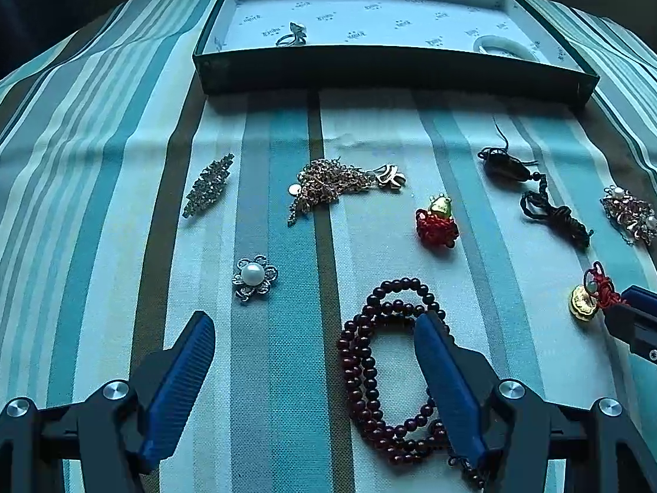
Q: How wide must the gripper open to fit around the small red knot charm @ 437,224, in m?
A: approx. 0.020 m
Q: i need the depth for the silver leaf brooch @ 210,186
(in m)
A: approx. 0.192 m
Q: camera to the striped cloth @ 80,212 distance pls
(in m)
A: approx. 0.193 m
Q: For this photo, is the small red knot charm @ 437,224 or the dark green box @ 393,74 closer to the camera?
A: the small red knot charm
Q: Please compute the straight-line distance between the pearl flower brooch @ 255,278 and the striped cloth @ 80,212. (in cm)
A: approx. 12.7 cm
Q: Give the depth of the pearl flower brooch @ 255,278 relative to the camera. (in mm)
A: approx. 164 mm
